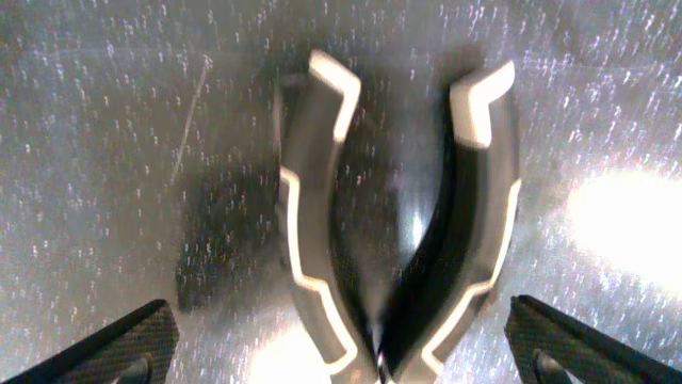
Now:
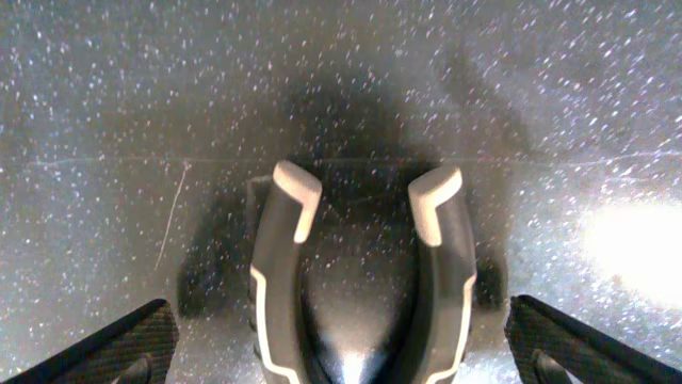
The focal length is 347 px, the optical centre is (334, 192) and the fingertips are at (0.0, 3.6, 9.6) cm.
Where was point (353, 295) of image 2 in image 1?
[383, 212]
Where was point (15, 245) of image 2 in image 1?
[14, 152]
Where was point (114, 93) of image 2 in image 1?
out of view
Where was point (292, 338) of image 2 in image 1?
[325, 245]
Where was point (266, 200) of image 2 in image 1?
[298, 99]
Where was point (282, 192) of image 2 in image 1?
[320, 81]
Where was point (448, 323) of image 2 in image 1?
[492, 227]
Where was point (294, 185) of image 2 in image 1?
[333, 73]
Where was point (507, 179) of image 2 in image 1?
[553, 84]
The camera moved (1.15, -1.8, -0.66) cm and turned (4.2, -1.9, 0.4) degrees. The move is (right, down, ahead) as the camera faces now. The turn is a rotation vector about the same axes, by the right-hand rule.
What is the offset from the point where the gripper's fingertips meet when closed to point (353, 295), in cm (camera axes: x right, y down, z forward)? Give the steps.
Same point in image 1: (383, 212)
Lens distortion: small
Without the rotation = (383, 212) rotated by (-4.2, 1.9, -0.4) degrees = (395, 237)
Parallax in y = 237 − 295 = -58 px
Pixels from centre = 237 − 192 = 45 px
Depth = (focal length × move down − pixels from centre × move ahead) ÷ parallax = (347 × (-1.8) − 45 × (-0.66)) ÷ (-58) = (-624.6 − (-29.7)) ÷ (-58) = -594.9 ÷ (-58) = 10.3 cm
Right of the camera = (x − centre x) × depth ÷ focal length = (353 − 334) × 10.3 ÷ 347 = 0.6 cm
Down from the camera = (y − centre y) × depth ÷ focal length = (295 − 192) × 10.3 ÷ 347 = 3.1 cm
From the fingertips = (right, down, depth) − fingertips = (0.6, 3.1, 10.3) − (0.0, 3.6, 9.6) = (0.6, -0.5, 0.7) cm
Between the fingers? maybe
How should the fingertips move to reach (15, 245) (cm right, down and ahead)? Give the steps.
Same point in image 1: (14, 152)
Lens distortion: small
Without the rotation = (14, 152) rotated by (-4.2, 1.9, -0.4) degrees = (36, 181)
Parallax in y = 181 − 245 = -64 px
Pixels from centre = 181 − 192 = -11 px
Depth = (focal length × move down − pixels from centre × move ahead) ÷ parallax = (347 × (-1.8) − (-11) × (-0.66)) ÷ (-64) = (-624.6 − 7.26) ÷ (-64) = -631.86 ÷ (-64) = 9.9 cm
Right of the camera = (x − centre x) × depth ÷ focal length = (15 − 334) × 9.9 ÷ 347 = -9.1 cm
Down from the camera = (y − centre y) × depth ÷ focal length = (245 − 192) × 9.9 ÷ 347 = 1.5 cm
From the fingertips = (right, down, depth) − fingertips = (-9.1, 1.5, 9.9) − (0.0, 3.6, 9.6) = (-9.1, -2.1, 0.3) cm
Between the fingers? no
